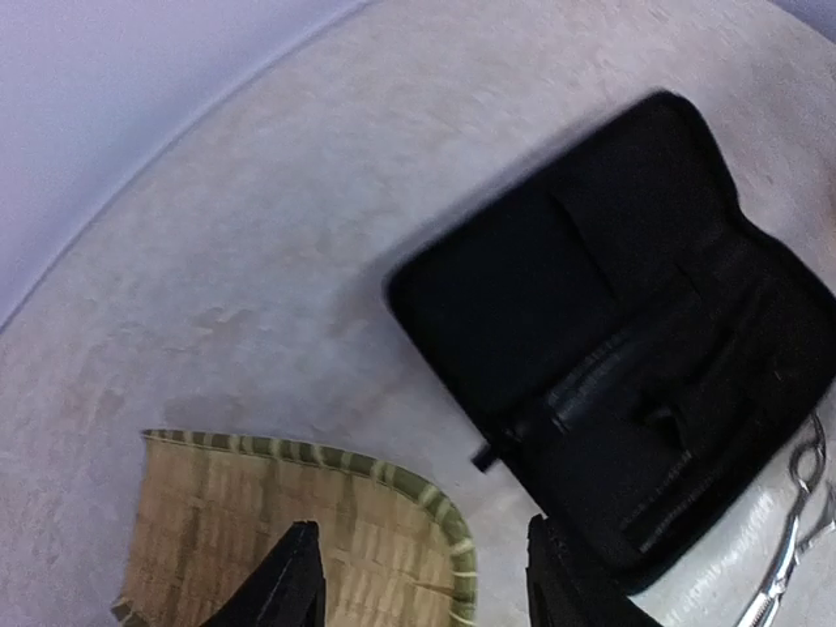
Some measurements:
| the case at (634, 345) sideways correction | right 0.115 meters |
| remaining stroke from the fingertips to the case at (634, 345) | 0.136 meters |
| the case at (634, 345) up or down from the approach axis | down |
